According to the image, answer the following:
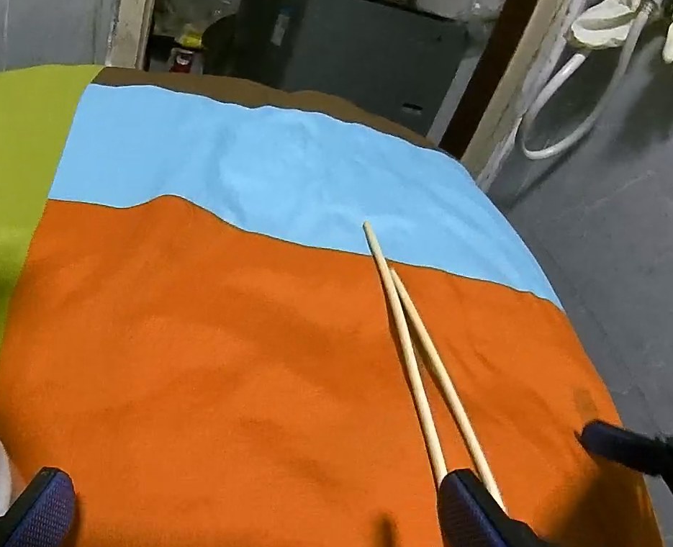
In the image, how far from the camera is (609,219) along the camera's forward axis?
0.739m

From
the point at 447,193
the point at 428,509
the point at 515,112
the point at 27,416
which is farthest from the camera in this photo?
the point at 515,112

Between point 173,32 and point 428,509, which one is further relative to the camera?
point 173,32

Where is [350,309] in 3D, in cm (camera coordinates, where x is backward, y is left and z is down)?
(-21.0, -0.7, 1.7)

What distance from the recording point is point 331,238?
0.806ft

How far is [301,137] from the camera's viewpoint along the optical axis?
316 millimetres

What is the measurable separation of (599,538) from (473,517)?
14.9cm

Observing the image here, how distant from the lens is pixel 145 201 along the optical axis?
0.197 m

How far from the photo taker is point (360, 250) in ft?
0.813

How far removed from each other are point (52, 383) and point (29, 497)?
5.9 cm

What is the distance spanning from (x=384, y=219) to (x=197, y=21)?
5.638 feet

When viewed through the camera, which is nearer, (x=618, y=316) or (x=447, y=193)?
(x=447, y=193)

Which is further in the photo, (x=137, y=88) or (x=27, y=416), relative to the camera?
(x=137, y=88)

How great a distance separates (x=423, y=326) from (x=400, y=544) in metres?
0.107

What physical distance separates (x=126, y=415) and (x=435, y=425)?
0.124 metres

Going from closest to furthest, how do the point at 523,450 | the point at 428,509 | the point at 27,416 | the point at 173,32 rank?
the point at 27,416 < the point at 428,509 < the point at 523,450 < the point at 173,32

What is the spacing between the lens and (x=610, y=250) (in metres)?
0.736

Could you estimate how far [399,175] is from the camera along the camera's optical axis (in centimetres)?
33.7

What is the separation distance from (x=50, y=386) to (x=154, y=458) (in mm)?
45

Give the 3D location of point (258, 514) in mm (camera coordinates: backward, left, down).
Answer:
(-122, 23, 75)

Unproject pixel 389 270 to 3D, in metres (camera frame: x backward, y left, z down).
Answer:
(-0.240, -0.029, -0.002)

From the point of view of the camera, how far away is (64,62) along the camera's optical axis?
1.655ft

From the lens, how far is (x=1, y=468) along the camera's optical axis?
83 millimetres
